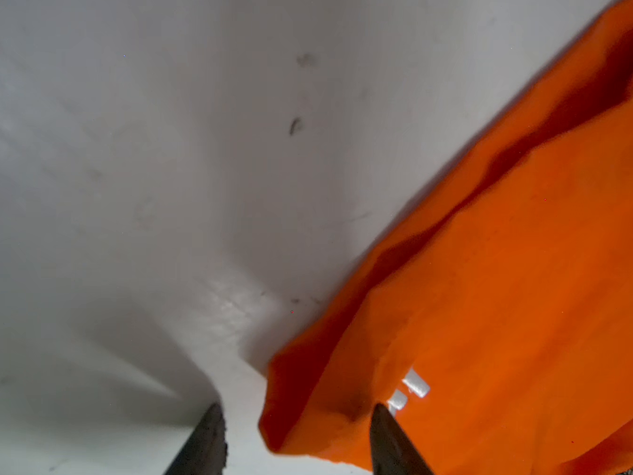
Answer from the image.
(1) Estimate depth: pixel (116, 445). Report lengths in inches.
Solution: It's 3.2 inches away.
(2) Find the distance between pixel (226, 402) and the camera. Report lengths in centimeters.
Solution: It's roughly 9.1 centimeters from the lens.
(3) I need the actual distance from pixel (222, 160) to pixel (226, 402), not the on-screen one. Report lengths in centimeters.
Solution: Approximately 6.7 centimeters.
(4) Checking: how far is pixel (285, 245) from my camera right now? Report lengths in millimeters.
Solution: Close to 75 millimeters.
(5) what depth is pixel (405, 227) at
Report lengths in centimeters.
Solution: About 8.8 centimeters from the camera.
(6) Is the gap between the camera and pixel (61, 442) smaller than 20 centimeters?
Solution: yes
